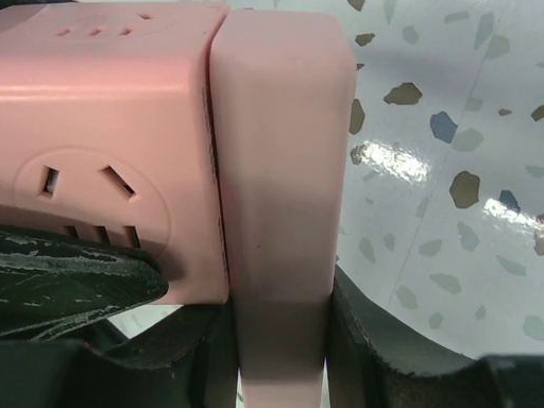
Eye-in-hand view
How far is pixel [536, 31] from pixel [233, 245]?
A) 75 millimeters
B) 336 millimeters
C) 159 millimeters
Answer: C
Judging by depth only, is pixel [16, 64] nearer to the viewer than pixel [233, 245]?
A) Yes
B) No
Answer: A
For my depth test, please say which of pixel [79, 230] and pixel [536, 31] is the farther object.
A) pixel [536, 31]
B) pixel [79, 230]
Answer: A
